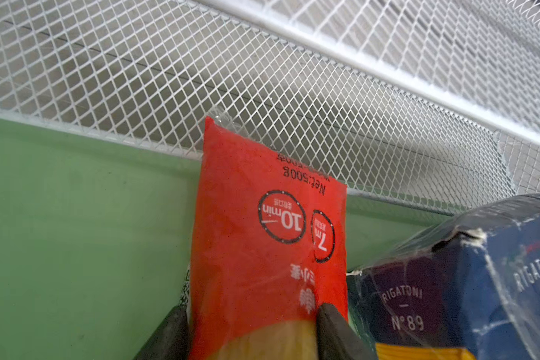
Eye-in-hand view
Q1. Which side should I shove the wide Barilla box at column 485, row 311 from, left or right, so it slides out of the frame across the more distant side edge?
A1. right

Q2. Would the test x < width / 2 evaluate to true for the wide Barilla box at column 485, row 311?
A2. no

